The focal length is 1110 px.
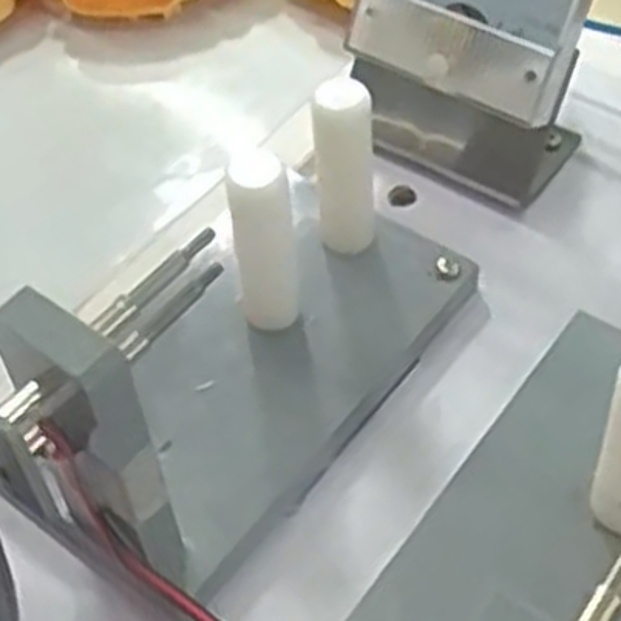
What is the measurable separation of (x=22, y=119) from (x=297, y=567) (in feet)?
0.940

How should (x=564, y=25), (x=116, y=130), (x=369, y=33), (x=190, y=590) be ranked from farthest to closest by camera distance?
(x=116, y=130)
(x=369, y=33)
(x=564, y=25)
(x=190, y=590)

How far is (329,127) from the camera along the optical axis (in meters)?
0.268

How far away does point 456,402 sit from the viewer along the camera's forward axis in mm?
284

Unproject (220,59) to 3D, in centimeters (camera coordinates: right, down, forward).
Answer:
(-4.0, -11.2, 48.5)

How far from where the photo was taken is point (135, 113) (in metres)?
0.483

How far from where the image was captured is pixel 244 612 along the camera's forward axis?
0.248 metres

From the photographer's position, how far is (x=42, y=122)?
18.61 inches

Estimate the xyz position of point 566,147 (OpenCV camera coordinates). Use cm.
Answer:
(7.7, -4.9, 33.4)

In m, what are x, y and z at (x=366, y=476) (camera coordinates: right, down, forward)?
(0.013, 0.040, 0.271)

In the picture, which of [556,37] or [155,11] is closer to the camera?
[556,37]

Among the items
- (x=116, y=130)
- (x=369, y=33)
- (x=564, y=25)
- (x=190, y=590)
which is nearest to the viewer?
(x=190, y=590)

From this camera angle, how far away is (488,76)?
302 millimetres

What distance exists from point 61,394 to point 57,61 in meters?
0.319

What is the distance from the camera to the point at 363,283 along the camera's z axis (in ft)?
0.975

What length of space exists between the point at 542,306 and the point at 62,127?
0.256m

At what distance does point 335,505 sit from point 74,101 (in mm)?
276

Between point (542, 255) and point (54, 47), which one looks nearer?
point (542, 255)

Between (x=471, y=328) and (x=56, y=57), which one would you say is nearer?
(x=471, y=328)

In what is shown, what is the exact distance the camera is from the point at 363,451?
27.4 cm

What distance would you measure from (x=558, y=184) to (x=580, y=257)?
2.8 centimetres

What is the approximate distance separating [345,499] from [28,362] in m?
0.096

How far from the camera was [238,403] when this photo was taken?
0.904 feet
